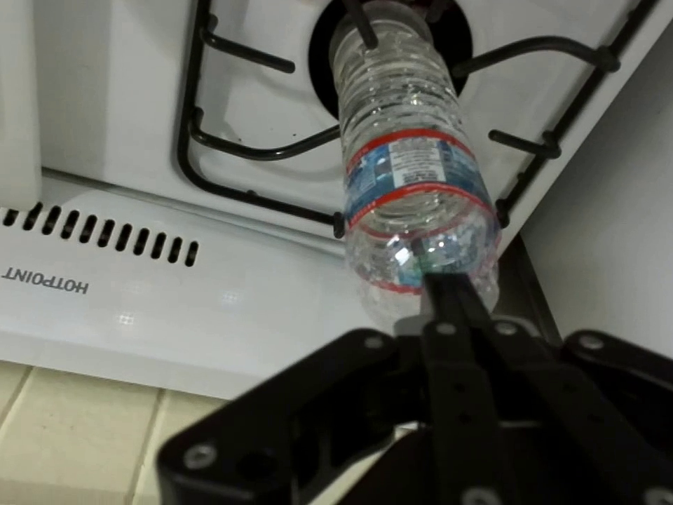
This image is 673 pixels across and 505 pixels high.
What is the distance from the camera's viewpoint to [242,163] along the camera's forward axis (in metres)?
0.352

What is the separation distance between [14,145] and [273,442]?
0.903 feet

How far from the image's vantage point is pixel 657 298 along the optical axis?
12.38 inches

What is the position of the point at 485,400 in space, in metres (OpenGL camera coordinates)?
(0.027, -0.027, -0.092)

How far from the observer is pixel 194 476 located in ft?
0.267

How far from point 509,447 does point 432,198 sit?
10.6 cm

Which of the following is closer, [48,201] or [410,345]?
[410,345]

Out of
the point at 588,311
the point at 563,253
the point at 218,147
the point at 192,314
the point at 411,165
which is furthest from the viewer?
the point at 563,253

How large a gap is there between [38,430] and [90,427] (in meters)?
0.028

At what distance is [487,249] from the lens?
0.596ft

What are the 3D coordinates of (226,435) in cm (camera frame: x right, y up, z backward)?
(-1.9, -3.2, -9.0)

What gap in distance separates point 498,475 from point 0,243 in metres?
0.329

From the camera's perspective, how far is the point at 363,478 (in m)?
0.084

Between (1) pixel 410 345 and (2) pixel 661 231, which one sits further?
(2) pixel 661 231

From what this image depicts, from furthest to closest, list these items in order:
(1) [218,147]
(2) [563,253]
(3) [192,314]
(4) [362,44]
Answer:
1. (2) [563,253]
2. (3) [192,314]
3. (1) [218,147]
4. (4) [362,44]

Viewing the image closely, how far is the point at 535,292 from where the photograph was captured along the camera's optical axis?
0.454 m

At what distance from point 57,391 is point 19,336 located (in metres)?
0.050

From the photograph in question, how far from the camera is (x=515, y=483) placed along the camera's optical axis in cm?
7.1

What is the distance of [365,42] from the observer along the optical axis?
263 millimetres

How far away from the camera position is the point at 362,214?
0.186 meters

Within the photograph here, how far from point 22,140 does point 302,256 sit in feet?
0.603

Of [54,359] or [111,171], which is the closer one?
[54,359]

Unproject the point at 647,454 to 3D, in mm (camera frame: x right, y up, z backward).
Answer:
(47, -30, -76)
